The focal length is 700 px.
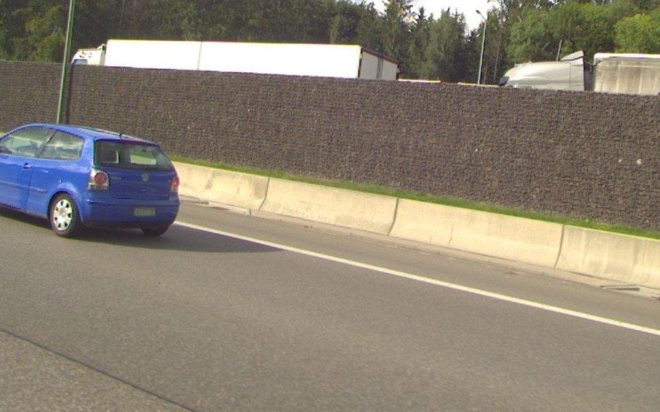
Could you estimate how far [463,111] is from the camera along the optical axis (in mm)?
17585

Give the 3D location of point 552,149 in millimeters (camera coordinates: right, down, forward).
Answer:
(5279, -1288, 16184)

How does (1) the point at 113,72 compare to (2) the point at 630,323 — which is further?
(1) the point at 113,72

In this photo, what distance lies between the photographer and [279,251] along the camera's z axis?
10.8 m

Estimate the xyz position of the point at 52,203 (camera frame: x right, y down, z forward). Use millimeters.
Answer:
(-3635, -51, 9706)

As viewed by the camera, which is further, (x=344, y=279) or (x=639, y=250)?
(x=639, y=250)

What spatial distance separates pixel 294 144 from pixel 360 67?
4416 millimetres

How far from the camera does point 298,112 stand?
20.8m

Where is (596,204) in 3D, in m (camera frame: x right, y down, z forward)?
(6.10, -0.03, 15.56)

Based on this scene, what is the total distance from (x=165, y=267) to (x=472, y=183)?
10.6 m

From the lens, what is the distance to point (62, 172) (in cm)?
964

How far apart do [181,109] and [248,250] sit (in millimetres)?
14254

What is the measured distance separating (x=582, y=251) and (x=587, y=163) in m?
4.29

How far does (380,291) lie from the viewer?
8.36m

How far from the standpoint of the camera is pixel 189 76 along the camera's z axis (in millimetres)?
23587

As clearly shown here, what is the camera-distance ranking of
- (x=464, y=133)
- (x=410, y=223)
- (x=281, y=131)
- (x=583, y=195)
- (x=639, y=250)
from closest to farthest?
(x=639, y=250), (x=410, y=223), (x=583, y=195), (x=464, y=133), (x=281, y=131)

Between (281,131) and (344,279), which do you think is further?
(281,131)

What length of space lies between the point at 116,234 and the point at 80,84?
19.9m

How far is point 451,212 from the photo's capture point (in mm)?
13649

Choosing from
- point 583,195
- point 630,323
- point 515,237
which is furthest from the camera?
point 583,195

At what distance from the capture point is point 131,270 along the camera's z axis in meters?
7.98

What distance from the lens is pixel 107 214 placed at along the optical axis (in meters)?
9.14

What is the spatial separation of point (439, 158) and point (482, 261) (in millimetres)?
6064
